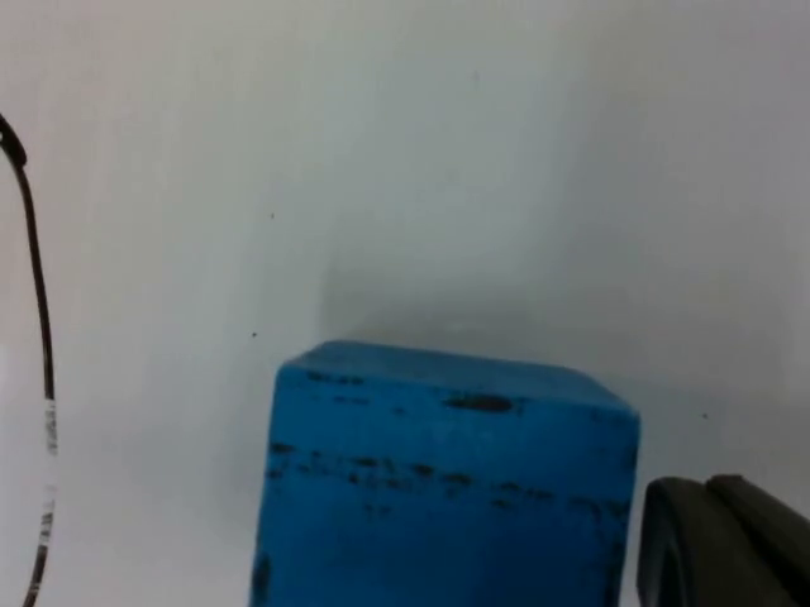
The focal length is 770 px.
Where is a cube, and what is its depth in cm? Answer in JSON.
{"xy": [443, 481], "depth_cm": 10.5}
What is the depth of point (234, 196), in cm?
15.7
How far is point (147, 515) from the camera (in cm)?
16.1
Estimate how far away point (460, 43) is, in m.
0.152
